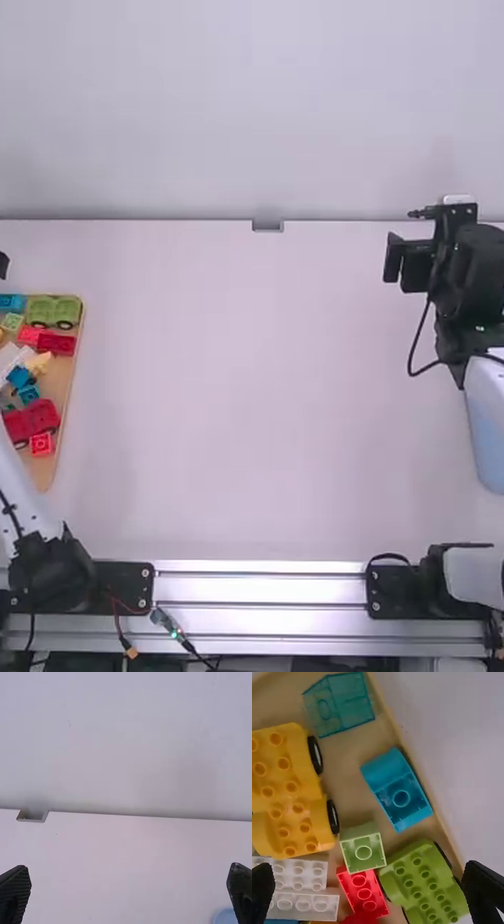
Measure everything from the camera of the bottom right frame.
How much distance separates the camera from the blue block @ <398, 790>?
0.15 meters.
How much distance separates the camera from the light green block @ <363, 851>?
0.17 meters.
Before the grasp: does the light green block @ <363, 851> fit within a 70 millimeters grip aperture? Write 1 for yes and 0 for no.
1
